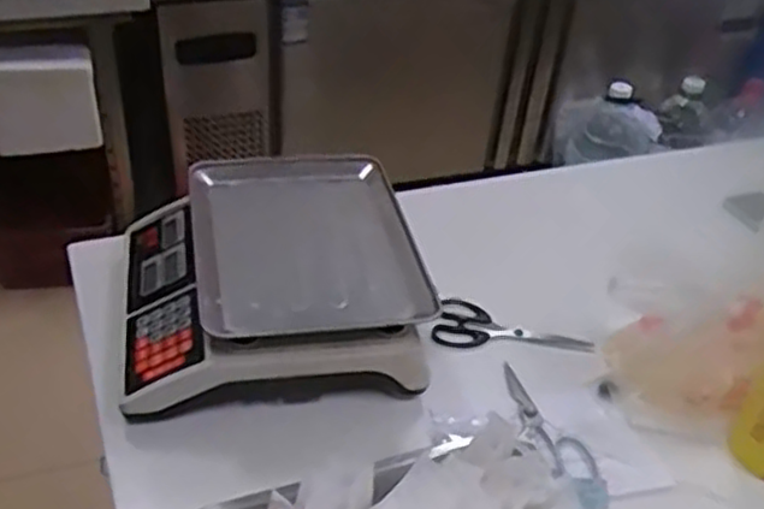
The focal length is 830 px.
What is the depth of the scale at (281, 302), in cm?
93.7
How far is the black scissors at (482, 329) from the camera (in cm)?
97.1
